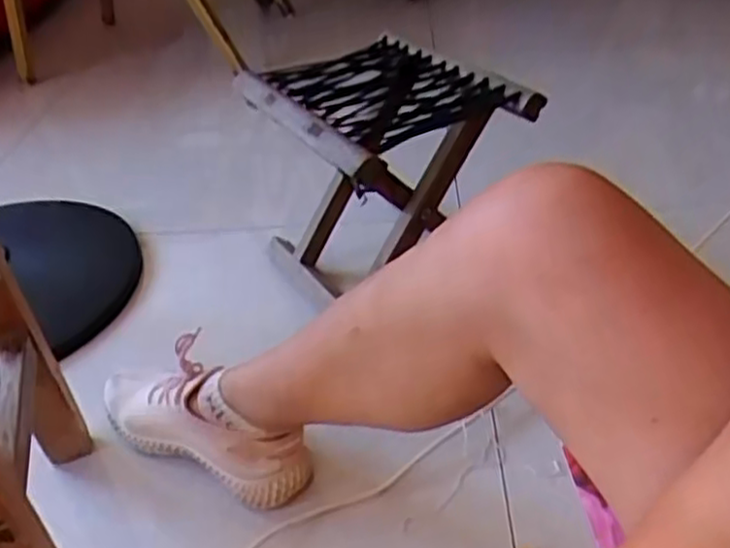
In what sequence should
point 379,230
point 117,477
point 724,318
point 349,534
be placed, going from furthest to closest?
point 379,230 → point 117,477 → point 349,534 → point 724,318

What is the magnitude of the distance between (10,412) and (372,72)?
20.70 inches

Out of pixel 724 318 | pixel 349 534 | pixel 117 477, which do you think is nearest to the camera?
pixel 724 318

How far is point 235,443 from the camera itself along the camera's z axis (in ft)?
2.15

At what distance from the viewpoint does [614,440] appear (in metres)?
0.39

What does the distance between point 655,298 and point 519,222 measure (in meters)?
0.08

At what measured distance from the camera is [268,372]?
601 millimetres

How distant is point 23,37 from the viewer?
160.1 centimetres

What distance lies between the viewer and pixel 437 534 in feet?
2.10

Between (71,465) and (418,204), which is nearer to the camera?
(71,465)

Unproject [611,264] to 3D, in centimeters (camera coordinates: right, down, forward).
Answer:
(12.4, -0.5, 36.5)

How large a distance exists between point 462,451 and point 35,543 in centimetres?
37.9

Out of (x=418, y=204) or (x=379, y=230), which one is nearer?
(x=418, y=204)

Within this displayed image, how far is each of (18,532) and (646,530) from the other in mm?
403

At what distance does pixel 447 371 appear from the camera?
453mm

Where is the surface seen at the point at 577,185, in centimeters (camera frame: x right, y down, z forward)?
(10.8, -4.5, 37.1)

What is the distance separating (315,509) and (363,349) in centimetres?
23.9

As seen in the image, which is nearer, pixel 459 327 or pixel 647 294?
pixel 647 294

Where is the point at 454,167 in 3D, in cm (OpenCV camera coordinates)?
(10.3, -12.2, 83.0)

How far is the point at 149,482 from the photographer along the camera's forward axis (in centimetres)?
69.5

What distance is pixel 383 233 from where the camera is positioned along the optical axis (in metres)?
1.05

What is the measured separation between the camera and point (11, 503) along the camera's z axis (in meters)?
0.48

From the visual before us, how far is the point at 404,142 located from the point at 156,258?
0.51 metres
